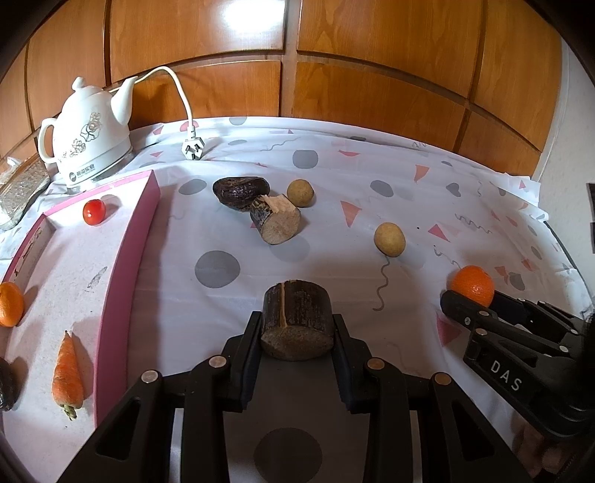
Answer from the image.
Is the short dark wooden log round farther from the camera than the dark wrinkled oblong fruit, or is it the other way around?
The dark wrinkled oblong fruit.

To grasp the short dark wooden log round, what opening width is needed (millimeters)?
Approx. 32 mm.

